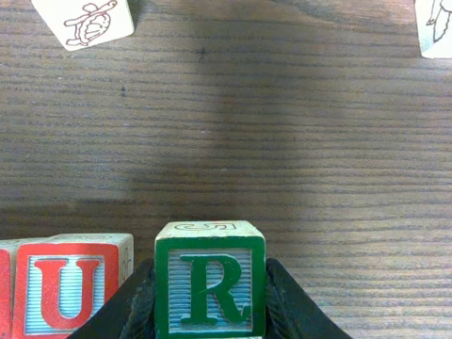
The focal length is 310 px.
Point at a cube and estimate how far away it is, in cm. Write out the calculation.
Location: (209, 252)
Edge pixels: (157, 280), (265, 279)
Span in the image = √((265 − 157)² + (280 − 279)²) = 108 px
Actual span ≈ 2.8 cm
Distance from the camera = focal length × actual span ÷ span in the image = 310 × 2.8 ÷ 108 = 8.0 cm
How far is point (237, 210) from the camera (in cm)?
12.6
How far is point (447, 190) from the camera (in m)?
0.135
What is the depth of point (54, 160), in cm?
12.2
